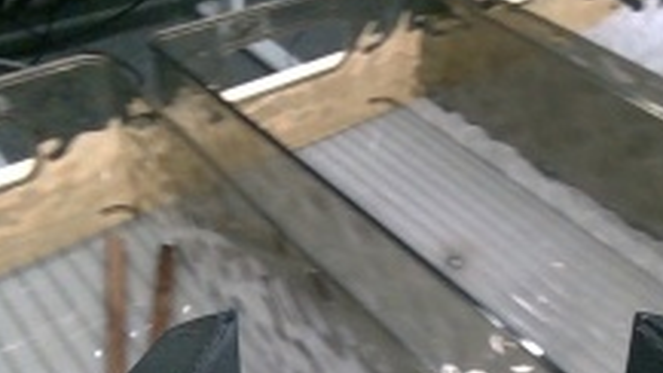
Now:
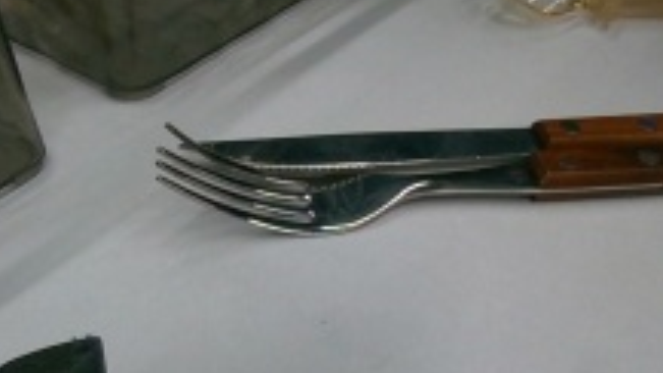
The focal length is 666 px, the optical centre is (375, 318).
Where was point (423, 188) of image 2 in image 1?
out of view
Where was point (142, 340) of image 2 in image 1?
out of view
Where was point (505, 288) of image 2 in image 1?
out of view
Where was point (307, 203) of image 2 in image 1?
out of view
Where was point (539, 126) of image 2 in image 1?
out of view
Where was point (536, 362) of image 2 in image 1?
out of view
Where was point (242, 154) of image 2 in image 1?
out of view
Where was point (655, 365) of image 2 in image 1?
out of view
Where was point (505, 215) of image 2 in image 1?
out of view
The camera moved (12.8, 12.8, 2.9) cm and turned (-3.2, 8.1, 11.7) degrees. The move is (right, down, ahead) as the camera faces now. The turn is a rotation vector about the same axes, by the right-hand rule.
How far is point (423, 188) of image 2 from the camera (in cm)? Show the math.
In image 1: out of view, so can't triangulate
Estimated depth ≈ 19.2 cm
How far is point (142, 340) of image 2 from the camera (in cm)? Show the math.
In image 1: out of view, so can't triangulate
Estimated depth ≈ 15.5 cm
